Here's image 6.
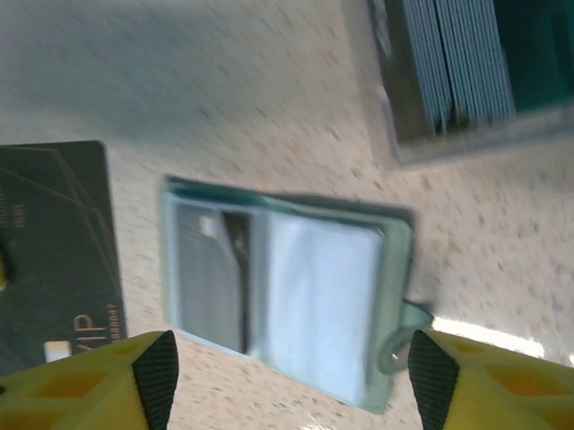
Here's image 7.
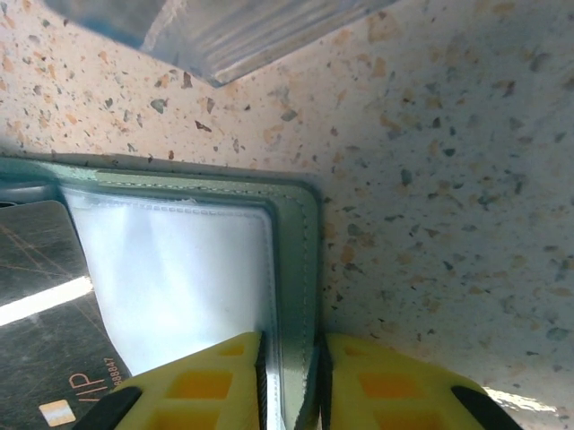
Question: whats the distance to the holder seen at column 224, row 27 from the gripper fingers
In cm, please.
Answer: 7.8

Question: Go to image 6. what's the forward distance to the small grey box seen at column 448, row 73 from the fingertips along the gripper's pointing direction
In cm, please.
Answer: 7.9

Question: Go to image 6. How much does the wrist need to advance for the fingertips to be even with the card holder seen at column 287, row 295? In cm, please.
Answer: 8.1

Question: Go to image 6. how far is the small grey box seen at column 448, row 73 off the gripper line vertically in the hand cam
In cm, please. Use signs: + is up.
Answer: 6.3

